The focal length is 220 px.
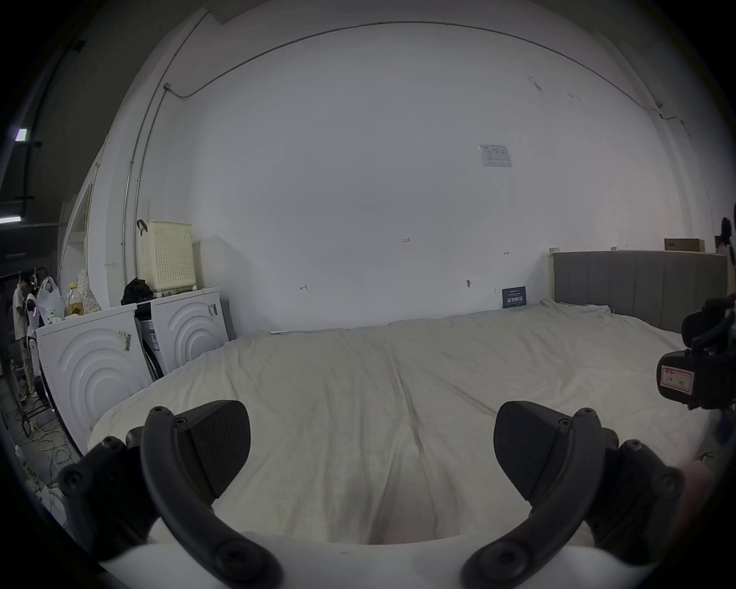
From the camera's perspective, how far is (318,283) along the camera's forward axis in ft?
4.237

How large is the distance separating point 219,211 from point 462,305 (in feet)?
5.915

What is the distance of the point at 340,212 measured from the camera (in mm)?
1221

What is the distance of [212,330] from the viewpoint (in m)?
1.135

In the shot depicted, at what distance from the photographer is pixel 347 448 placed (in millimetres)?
339

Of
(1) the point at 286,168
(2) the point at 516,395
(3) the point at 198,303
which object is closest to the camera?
(2) the point at 516,395

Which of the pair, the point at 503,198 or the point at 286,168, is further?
the point at 286,168

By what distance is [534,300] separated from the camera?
45.14 inches

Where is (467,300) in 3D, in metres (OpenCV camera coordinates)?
(0.586, 0.031, 1.204)

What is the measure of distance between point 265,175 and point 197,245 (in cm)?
80.3

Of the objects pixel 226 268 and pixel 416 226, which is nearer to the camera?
pixel 416 226

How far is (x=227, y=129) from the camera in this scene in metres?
1.212

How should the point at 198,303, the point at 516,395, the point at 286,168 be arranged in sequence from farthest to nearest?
the point at 286,168 > the point at 198,303 > the point at 516,395

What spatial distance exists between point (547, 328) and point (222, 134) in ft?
8.219

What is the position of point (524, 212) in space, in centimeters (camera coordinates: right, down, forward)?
(98.2, -52.4, 108.9)

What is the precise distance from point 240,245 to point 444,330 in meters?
1.378

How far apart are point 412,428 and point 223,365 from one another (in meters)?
0.788

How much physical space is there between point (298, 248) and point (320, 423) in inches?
42.52

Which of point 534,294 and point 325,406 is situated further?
point 534,294

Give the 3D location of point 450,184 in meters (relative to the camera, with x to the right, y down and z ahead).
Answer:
(0.485, -0.653, 1.128)

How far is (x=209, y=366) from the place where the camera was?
739 mm

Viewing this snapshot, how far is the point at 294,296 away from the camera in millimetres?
1320

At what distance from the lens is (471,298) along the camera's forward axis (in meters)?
1.201
